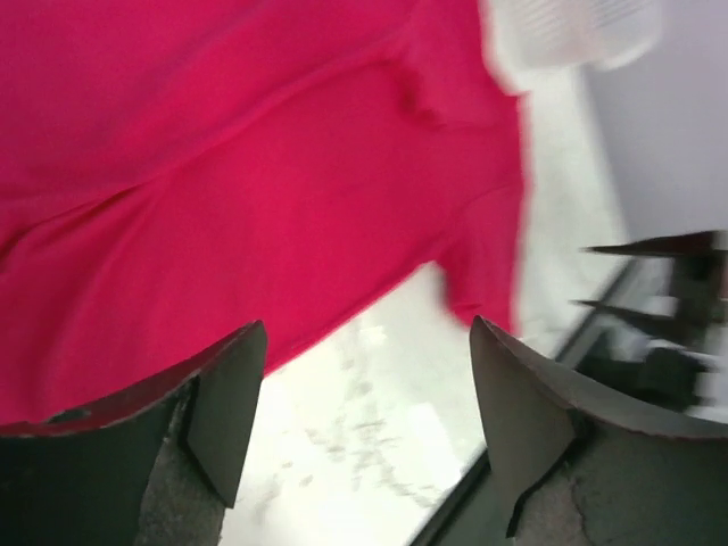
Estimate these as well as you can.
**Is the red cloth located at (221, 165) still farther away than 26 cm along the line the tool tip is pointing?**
no

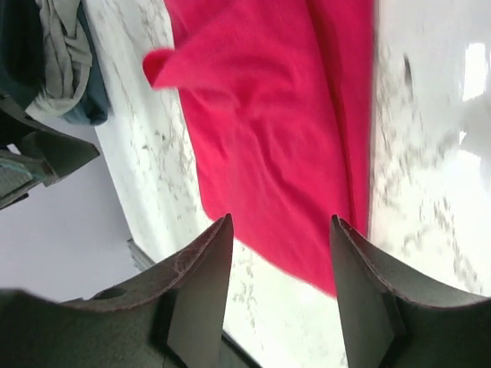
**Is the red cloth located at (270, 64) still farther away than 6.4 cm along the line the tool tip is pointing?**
yes

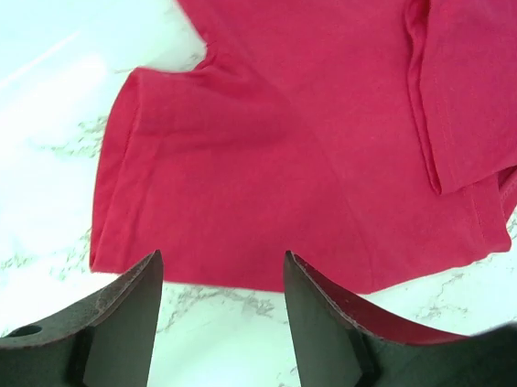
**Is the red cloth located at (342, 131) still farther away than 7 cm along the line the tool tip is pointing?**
yes

